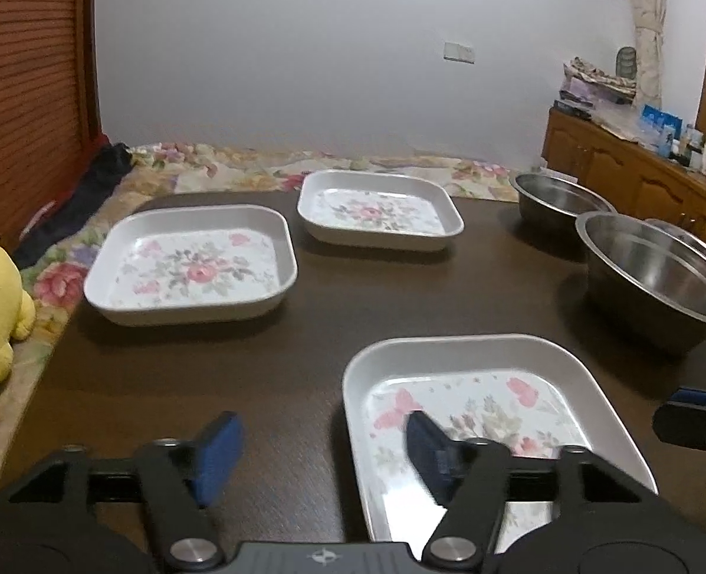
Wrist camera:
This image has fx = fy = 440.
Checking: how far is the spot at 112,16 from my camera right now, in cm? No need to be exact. 163 centimeters
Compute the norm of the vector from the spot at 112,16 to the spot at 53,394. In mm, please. 2249 millimeters
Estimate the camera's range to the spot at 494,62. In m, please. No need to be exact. 2.02 meters
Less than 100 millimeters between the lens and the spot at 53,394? No
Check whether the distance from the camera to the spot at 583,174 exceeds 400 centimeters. No
